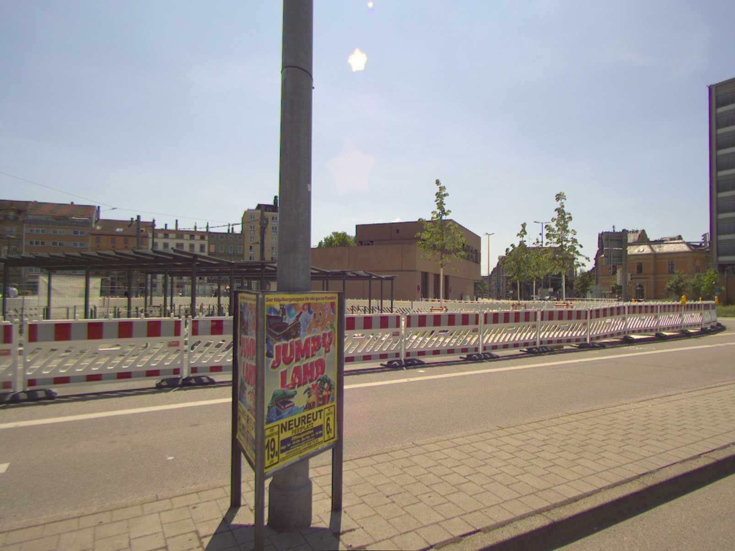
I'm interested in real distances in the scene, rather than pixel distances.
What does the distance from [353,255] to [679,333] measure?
20.2 m

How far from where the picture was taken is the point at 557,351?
11104 millimetres

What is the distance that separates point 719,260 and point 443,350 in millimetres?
91169

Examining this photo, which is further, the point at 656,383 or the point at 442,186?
the point at 442,186

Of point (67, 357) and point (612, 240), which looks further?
point (612, 240)

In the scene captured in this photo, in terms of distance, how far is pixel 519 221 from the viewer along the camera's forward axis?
26.6 meters

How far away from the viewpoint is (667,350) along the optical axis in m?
11.1

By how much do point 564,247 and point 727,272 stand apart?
65.8m

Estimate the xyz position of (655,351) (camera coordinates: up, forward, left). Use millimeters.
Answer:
(-1764, 10973, -7033)

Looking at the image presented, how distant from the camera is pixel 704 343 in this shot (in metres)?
12.9

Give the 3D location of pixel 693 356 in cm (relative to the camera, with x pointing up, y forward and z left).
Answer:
(-173, 1009, -732)

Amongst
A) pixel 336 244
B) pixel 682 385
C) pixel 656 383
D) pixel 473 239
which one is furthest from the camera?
pixel 473 239

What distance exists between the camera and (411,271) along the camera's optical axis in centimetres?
3005

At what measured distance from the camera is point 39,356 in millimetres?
11049

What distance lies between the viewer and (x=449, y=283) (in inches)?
1521

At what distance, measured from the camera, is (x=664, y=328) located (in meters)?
16.7

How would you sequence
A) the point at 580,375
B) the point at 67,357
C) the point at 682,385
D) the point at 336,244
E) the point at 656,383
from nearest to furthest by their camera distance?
1. the point at 682,385
2. the point at 656,383
3. the point at 580,375
4. the point at 67,357
5. the point at 336,244

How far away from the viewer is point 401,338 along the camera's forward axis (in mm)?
13726

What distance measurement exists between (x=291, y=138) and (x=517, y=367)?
7.55 meters

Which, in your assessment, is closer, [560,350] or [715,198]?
[560,350]

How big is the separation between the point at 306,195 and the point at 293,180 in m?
0.11

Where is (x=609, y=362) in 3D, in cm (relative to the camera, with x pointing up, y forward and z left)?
(-171, 916, -493)

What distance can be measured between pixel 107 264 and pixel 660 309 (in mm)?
19443
